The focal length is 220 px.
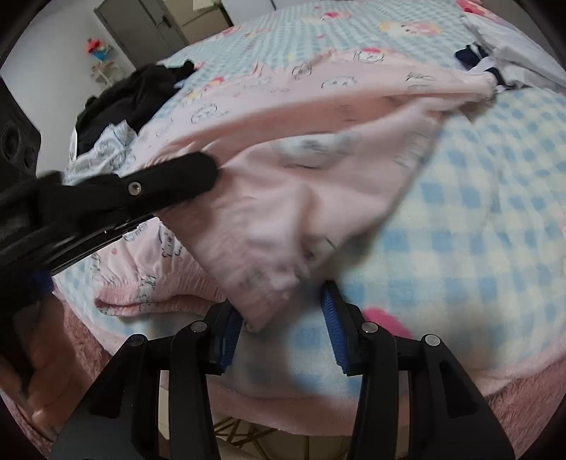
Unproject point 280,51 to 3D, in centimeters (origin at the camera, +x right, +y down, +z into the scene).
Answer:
(-0.3, -36.8, 33.6)

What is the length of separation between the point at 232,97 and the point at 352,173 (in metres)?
0.234

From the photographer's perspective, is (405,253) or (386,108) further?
(386,108)

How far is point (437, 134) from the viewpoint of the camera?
12.1cm

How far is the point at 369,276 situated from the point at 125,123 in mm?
505

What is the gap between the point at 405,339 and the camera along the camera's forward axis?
0.223 feet

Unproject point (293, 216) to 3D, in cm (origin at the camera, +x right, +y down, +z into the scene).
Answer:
(0.5, -0.7, 9.7)

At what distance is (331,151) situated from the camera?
0.372ft

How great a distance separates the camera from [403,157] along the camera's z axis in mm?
118

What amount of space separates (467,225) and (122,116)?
1.963 ft

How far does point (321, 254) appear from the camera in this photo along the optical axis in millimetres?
102

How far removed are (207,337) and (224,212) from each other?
53 mm

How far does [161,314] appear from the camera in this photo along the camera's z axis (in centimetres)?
13.9

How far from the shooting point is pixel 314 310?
0.108 meters

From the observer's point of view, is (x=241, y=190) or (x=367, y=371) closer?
(x=367, y=371)

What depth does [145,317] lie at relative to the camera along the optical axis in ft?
0.467

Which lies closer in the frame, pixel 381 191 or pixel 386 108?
pixel 381 191

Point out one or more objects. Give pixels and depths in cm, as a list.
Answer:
- pink garment (269, 311): 9.8 cm
- pale printed cloth (106, 148): 30.4 cm
